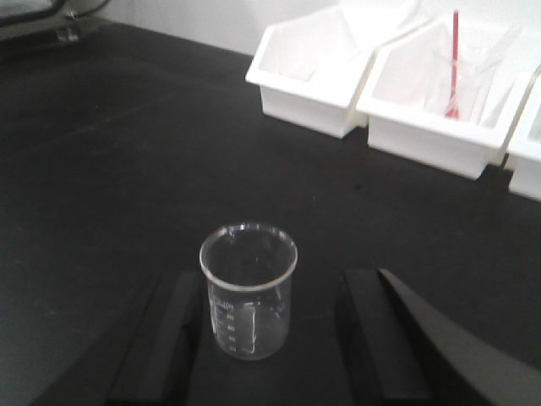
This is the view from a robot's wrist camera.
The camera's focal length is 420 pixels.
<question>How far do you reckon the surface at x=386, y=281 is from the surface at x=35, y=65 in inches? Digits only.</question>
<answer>32.9</answer>
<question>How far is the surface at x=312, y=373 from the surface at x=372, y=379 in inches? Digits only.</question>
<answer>8.5</answer>
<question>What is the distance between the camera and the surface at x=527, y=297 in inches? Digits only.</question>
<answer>13.0</answer>
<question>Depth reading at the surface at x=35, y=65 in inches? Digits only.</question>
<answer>30.0</answer>
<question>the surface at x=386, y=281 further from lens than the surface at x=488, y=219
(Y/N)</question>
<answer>N</answer>
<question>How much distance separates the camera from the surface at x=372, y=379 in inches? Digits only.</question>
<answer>3.0</answer>
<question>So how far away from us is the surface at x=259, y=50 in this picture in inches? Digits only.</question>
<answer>22.0</answer>
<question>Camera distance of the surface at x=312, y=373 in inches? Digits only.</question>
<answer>10.8</answer>
